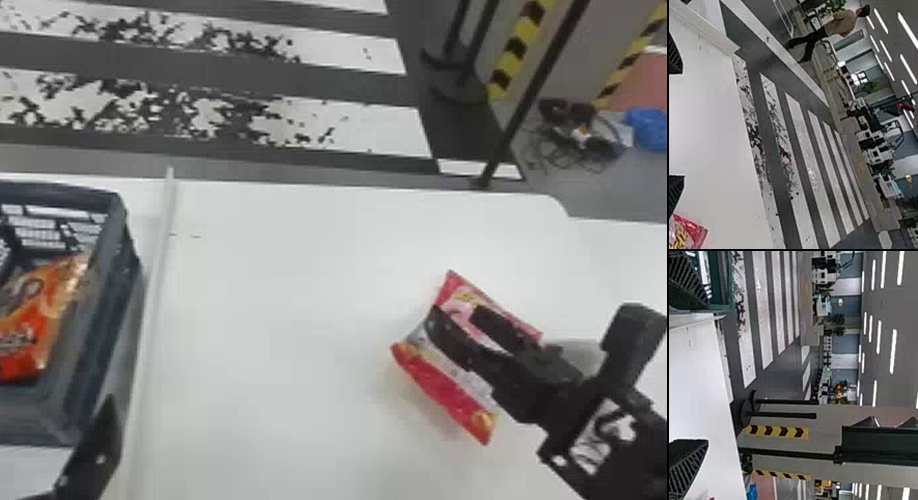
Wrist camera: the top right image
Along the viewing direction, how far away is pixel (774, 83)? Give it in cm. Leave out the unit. 329.7
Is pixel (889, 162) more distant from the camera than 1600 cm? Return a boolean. False
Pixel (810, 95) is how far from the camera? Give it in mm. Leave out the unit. 5161
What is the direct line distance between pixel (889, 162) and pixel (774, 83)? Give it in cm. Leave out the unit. 789.4
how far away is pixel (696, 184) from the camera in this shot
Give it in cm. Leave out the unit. 39.2
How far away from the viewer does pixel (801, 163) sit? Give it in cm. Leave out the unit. 302.9
